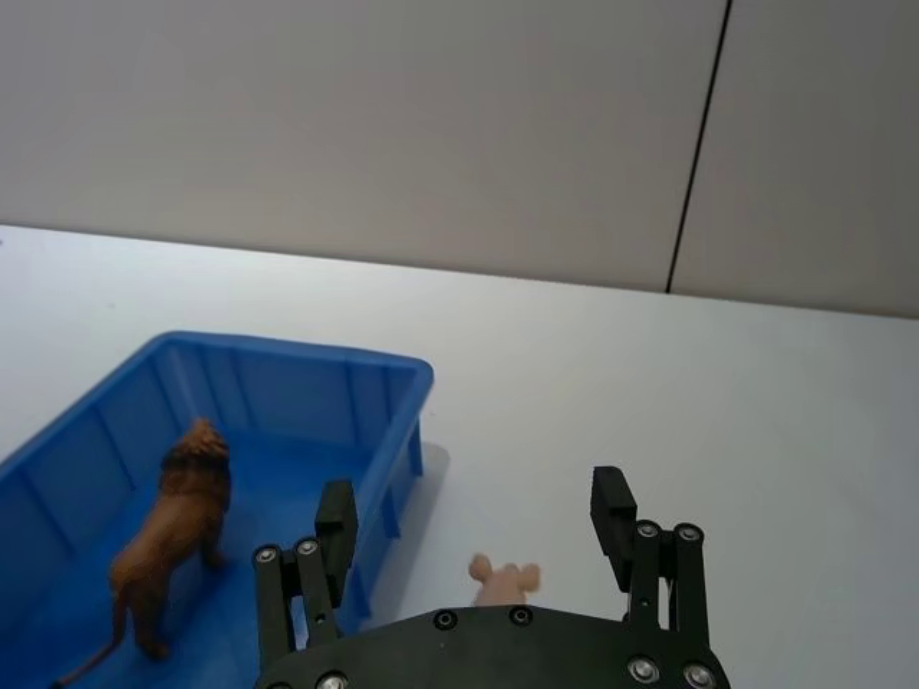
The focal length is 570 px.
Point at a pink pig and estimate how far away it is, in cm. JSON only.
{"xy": [506, 587], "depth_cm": 23.9}
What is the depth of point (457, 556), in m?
0.304
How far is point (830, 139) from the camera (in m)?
0.435
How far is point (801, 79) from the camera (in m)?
0.419
